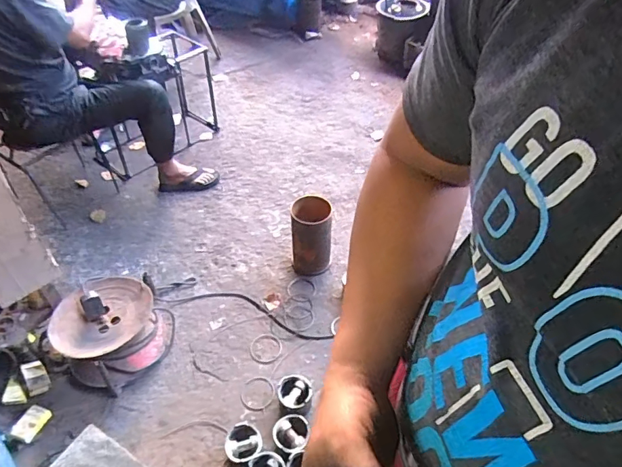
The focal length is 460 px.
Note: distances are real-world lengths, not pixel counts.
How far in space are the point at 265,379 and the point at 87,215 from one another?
1.05 metres

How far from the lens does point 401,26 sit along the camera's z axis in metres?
2.60

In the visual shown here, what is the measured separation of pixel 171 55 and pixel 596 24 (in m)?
1.80

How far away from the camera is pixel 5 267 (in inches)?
46.17

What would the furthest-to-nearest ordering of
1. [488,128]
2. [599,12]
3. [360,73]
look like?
1. [360,73]
2. [488,128]
3. [599,12]

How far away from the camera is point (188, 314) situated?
1.55 meters

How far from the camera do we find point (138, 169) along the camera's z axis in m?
2.09

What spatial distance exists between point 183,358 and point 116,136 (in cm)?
125.6

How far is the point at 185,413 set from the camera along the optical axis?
1323mm

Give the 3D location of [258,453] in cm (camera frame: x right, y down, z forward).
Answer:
(-13.8, 57.4, 119.5)

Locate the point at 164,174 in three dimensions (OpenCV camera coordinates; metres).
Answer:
(-0.632, -0.256, 1.977)

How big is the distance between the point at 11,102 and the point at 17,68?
113 mm

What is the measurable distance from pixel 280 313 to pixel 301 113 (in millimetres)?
1228

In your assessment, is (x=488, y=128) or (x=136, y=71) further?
(x=136, y=71)

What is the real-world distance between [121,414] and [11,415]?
0.29 meters

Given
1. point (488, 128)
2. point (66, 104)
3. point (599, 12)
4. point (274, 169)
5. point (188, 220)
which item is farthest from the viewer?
point (274, 169)

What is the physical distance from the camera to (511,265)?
0.766 ft

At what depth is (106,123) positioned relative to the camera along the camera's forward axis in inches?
65.74

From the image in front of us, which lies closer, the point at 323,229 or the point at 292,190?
the point at 323,229

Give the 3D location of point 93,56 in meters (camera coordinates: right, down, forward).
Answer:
(-0.809, -0.658, 1.708)

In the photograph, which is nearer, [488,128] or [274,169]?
[488,128]

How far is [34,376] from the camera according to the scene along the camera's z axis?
4.494 feet

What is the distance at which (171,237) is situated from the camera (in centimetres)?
180.1
